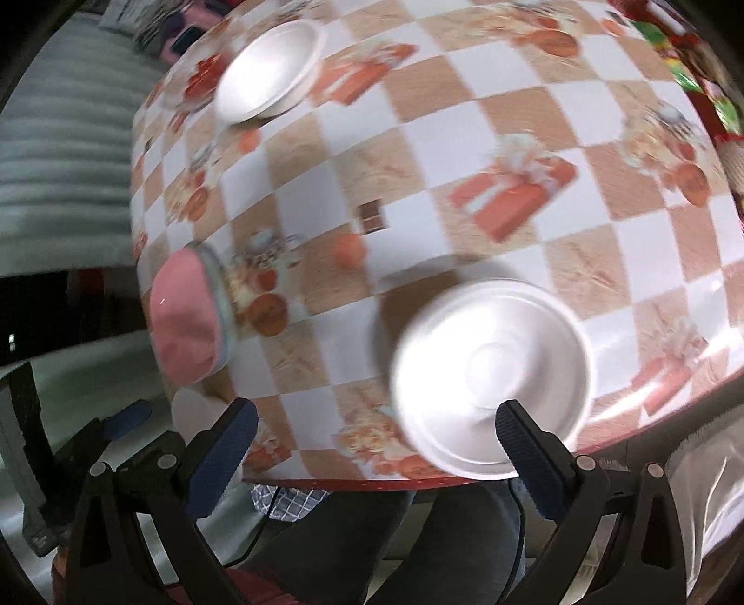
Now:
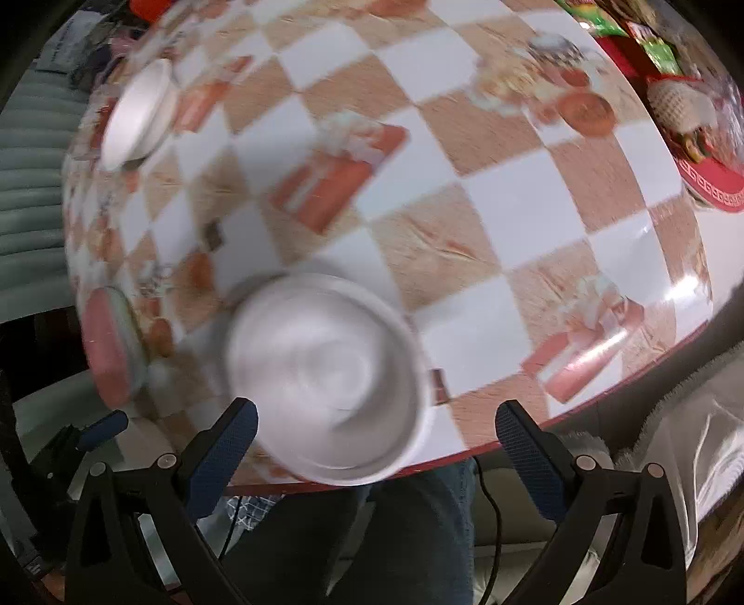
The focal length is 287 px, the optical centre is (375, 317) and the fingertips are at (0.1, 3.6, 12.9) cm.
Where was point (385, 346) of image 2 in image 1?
[542, 354]
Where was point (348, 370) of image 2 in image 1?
[499, 372]
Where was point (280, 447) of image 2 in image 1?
[426, 437]
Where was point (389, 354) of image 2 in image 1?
[544, 361]
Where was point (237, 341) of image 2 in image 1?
[420, 330]
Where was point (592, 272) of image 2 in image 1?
[684, 313]
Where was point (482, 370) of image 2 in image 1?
[604, 381]
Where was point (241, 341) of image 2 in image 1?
[423, 331]
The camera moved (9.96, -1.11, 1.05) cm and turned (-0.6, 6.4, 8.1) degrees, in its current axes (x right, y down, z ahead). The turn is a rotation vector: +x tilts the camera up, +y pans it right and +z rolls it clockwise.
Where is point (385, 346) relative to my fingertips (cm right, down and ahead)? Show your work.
Match in image 1: (542, 354)
Lens distortion: too large to triangulate
Estimated depth ≈ 19.1 cm
Right of the camera = (x - centre x) · depth / focal length = (385 - 375) · 19.1 / 287 = 0.7 cm
Down from the camera = (y - centre y) · depth / focal length = (346 - 317) · 19.1 / 287 = 1.9 cm
Offset = (right, down, depth) - fingertips = (0.7, 1.9, 19.1) - (0.1, 3.6, 12.9) = (0.6, -1.7, 6.2) cm
Would closing now pinch that exact spot? no
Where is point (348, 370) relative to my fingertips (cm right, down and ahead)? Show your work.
Match in image 1: (499, 372)
Lens distortion: too large to triangulate
Estimated depth ≈ 20.5 cm
Right of the camera = (x - centre x) · depth / focal length = (348 - 375) · 20.5 / 287 = -1.9 cm
Down from the camera = (y - centre y) · depth / focal length = (370 - 317) · 20.5 / 287 = 3.8 cm
Offset = (right, down, depth) - fingertips = (-1.9, 3.8, 20.5) - (0.1, 3.6, 12.9) = (-2.0, 0.2, 7.6) cm
Would closing now pinch that exact spot? no
